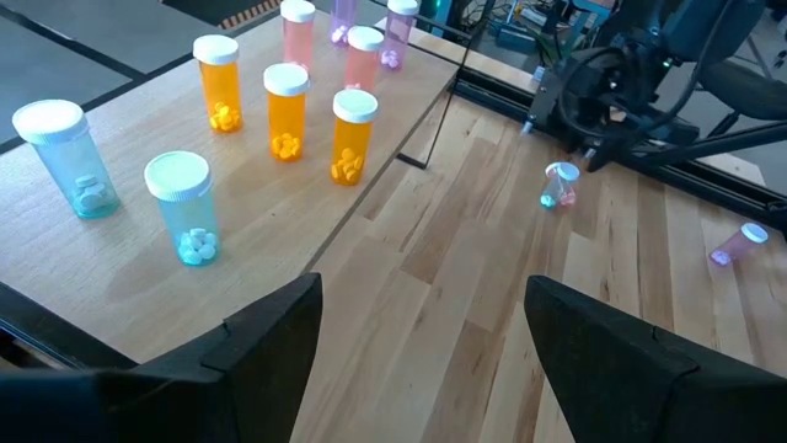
(1) If the gripper traveled in a straight line from the camera to each object, which trip would be longer, the white cap @ x=178, y=180 or the pink medicine bottle @ x=750, y=235?
Solution: the pink medicine bottle
(2) Which side of the white cap @ x=178, y=180, right or left in the image, would need padding to protect it from a sideways knock against the pink medicine bottle @ x=750, y=235?
Solution: right
(3) Which half, bottom or top, does the pink medicine bottle @ x=750, y=235 occupy after the frame is given a three-quarter turn anticlockwise?
Solution: bottom
